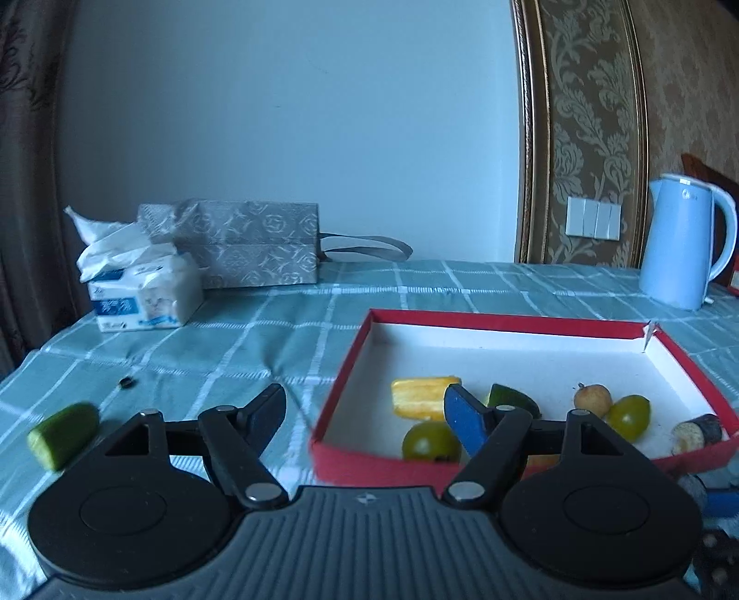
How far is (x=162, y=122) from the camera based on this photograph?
0.65 metres

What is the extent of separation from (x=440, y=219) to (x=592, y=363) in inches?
21.02

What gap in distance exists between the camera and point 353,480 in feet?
0.56

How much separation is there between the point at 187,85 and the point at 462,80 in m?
0.65

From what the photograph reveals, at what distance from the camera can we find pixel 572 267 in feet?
2.04

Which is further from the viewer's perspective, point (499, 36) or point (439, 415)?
point (499, 36)

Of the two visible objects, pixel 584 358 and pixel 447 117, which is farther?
pixel 447 117

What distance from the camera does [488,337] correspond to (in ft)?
1.04

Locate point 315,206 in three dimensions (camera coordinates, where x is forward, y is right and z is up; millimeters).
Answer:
(463, -70, 140)

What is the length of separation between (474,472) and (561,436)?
39mm

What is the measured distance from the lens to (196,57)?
59.9 centimetres

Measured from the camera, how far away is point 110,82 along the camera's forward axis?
1.941 ft

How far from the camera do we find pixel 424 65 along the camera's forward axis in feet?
2.04

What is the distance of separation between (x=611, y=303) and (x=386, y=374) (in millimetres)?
395

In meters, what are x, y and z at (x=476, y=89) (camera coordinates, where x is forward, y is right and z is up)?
(0.636, 0.248, 0.489)

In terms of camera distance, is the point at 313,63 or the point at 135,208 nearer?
the point at 313,63

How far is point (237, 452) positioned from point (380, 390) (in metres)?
0.20

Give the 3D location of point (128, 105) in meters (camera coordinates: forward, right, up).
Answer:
(0.624, -0.620, 0.529)

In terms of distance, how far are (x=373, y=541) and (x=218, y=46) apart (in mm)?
928

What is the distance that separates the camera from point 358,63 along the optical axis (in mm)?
624

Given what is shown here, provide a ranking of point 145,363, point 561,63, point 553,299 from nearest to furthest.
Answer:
point 145,363 < point 553,299 < point 561,63

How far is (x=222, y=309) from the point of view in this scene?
42.1cm

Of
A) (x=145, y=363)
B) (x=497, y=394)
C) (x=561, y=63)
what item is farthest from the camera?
(x=561, y=63)
